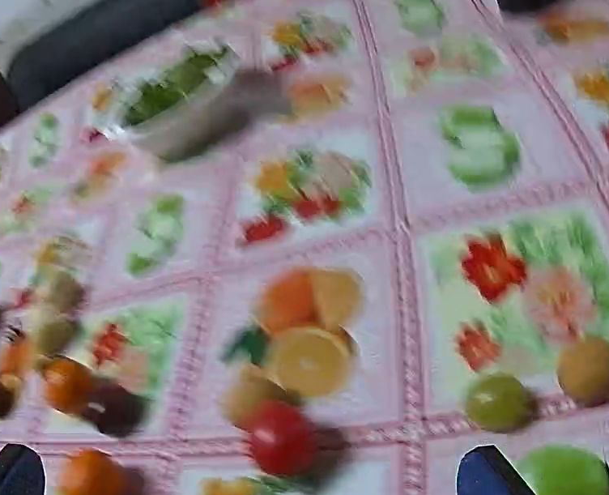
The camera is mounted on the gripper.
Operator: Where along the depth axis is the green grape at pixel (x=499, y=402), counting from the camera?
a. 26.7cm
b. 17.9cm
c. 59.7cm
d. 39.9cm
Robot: b
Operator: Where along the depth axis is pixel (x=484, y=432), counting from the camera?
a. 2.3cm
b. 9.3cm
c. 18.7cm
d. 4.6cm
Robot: c
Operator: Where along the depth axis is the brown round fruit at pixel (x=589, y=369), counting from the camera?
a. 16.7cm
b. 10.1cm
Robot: a
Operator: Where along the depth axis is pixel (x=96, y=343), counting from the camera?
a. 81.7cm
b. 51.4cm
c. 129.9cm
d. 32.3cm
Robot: d
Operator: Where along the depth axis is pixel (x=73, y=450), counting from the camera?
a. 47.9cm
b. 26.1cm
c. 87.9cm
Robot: b
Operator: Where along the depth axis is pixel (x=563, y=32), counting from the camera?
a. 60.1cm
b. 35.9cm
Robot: b
